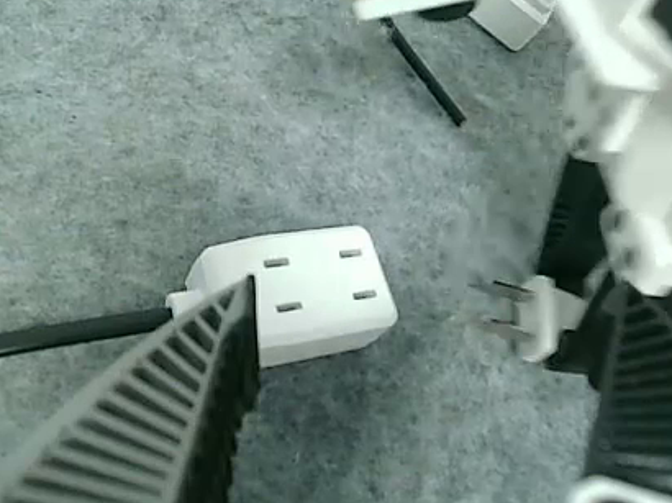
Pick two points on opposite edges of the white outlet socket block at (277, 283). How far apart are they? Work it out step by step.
Real size ≈ 3.2 cm
Edges: (267, 234), (293, 361)
Size in the image = √((293 − 267)² + (361 − 234)²) = 130 px
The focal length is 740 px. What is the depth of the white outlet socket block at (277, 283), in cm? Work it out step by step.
Depth = focal length × real size / size in the image = 740 × 3.2 / 130 = 18.2 cm
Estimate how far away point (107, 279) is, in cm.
18.6
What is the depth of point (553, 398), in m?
0.218
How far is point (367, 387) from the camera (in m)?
0.197
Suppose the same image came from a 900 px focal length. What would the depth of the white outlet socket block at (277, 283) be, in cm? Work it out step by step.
Depth = focal length × real size / size in the image = 900 × 3.2 / 130 = 22.2 cm
